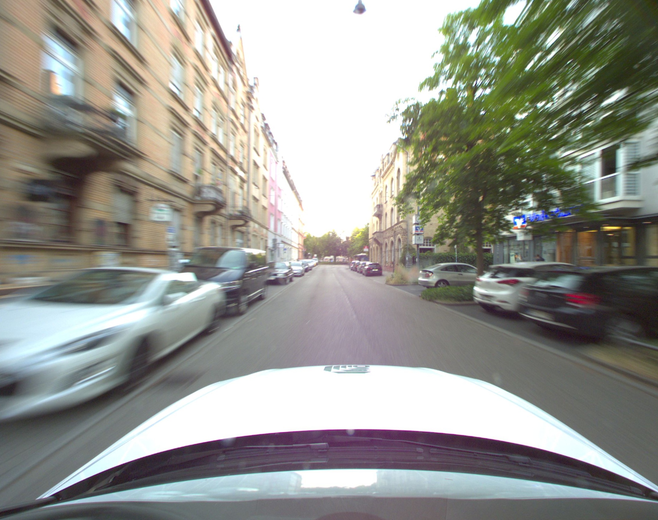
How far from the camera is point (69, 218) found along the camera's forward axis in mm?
8642

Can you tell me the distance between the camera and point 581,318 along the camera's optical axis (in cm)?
467

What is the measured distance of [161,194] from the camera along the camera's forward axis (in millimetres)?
12492

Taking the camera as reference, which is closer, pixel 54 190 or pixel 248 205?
pixel 54 190

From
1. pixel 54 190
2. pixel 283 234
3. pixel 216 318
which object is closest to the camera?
pixel 216 318

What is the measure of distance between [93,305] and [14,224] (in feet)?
18.5

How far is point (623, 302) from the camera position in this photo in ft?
15.0

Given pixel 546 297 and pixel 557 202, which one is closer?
pixel 546 297

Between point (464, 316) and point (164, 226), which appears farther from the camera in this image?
point (164, 226)

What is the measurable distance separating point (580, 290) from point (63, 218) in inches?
513

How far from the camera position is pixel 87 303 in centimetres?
350

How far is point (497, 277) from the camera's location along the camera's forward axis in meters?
7.57

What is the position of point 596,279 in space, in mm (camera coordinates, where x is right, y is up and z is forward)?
(4862, -341, 4830)

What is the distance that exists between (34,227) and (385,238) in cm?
3366

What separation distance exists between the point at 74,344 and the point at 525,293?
306 inches

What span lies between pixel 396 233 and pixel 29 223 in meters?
28.2

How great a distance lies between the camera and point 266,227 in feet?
109

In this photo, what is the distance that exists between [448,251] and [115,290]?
81.1ft

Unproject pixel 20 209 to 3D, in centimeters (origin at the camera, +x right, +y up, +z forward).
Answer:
(-717, 117, 691)

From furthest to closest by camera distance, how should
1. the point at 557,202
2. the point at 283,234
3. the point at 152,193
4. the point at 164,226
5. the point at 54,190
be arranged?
the point at 283,234 > the point at 164,226 > the point at 152,193 > the point at 557,202 > the point at 54,190

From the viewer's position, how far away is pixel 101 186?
9.29 m

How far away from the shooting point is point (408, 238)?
92.5ft

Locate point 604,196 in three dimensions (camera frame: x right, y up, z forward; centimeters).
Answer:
(1213, 276, 1167)
